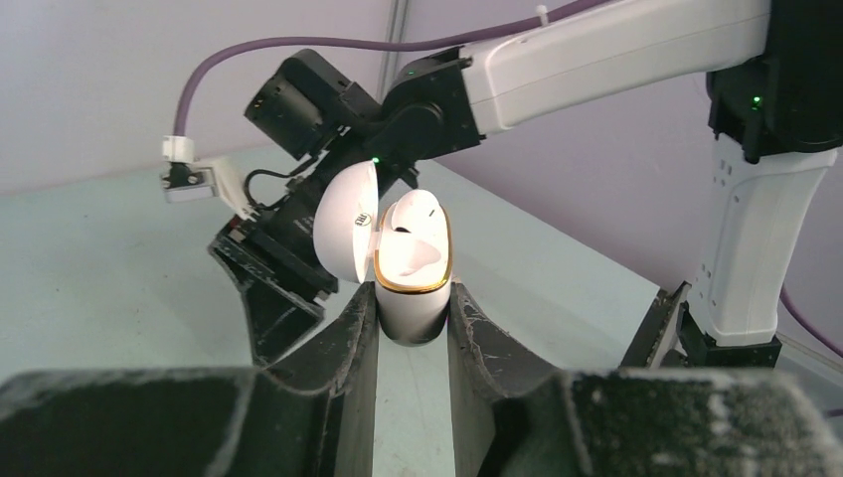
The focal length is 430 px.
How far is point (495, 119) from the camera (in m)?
0.286
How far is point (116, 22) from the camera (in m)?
0.544
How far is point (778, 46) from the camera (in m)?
0.240
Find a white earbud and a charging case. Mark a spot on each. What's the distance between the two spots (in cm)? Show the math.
White earbud: pixel (417, 206), depth ≈ 14.1 cm
Charging case: pixel (402, 242), depth ≈ 12.9 cm
Gap in the image plane ≈ 1.3 cm
Depth gap = 14.1 - 12.9 = 1.2 cm
Distance = √(gap in the image plane² + depth gap²) = √(1.3² + 1.2²) = 1.8 cm
